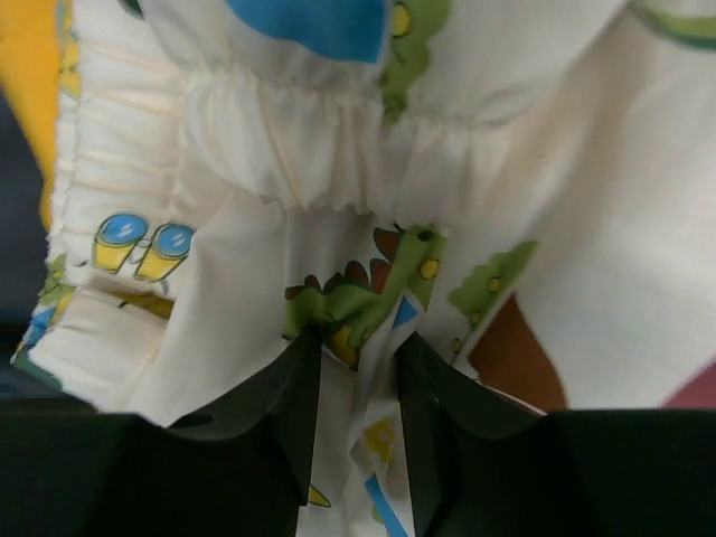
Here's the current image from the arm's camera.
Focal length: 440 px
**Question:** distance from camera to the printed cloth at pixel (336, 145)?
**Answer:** 10.5 centimetres

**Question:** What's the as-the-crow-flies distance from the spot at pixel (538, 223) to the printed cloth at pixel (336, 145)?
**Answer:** 5.8 centimetres

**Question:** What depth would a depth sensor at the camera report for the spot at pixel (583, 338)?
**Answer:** 12.5 centimetres

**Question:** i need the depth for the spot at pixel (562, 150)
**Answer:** 11.3 centimetres

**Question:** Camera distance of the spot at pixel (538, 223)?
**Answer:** 11.9 centimetres

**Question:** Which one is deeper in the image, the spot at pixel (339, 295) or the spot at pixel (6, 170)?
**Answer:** the spot at pixel (6, 170)

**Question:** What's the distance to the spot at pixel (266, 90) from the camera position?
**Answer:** 10.3 centimetres

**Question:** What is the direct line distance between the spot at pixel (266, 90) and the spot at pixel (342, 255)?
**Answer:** 4.5 centimetres

